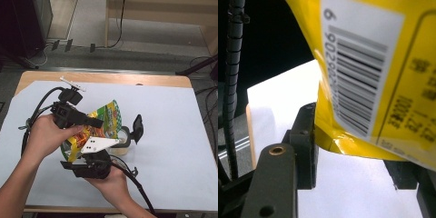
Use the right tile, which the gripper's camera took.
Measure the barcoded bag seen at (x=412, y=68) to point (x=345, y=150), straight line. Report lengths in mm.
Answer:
47 mm
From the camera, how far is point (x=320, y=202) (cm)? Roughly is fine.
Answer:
19 cm
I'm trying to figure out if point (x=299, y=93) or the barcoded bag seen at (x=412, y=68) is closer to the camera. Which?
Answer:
the barcoded bag seen at (x=412, y=68)
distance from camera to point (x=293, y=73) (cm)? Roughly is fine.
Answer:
36 cm
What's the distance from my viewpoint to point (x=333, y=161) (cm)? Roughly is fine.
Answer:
22 cm
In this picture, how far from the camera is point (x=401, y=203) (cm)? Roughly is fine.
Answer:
17 cm
